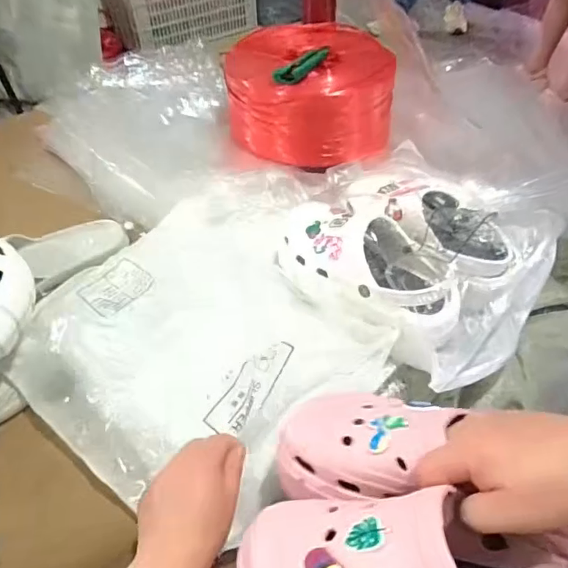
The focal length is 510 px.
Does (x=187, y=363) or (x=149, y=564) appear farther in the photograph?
(x=187, y=363)

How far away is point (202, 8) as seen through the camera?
6.974 ft

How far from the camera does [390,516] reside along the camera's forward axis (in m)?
0.33

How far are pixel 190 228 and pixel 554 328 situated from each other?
1.532 ft

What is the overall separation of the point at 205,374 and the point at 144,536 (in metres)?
0.19

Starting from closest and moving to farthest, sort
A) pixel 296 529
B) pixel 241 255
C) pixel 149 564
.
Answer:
pixel 296 529, pixel 149 564, pixel 241 255

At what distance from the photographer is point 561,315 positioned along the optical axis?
0.61 m

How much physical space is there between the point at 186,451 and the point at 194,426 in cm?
9.8

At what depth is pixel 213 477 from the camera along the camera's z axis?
42.7 centimetres

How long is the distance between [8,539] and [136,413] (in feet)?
0.51

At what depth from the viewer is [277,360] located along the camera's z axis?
1.731 feet

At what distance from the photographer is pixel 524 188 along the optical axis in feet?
2.26

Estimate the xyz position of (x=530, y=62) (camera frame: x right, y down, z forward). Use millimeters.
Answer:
(878, -789, 1832)

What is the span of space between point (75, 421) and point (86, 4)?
1.77 meters

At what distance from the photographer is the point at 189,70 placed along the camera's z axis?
92.7 cm

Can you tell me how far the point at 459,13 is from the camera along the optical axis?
88.69 inches

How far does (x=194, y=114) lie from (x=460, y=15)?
1871mm

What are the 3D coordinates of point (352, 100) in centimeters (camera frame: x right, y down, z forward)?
(10.4, -27.7, 77.6)

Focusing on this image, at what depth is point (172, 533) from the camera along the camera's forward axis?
39.4 cm

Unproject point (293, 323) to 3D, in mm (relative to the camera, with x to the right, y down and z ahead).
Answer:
(12, 47, 599)

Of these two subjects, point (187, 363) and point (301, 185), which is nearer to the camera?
point (187, 363)

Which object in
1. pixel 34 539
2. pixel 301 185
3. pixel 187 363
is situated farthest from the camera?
pixel 301 185
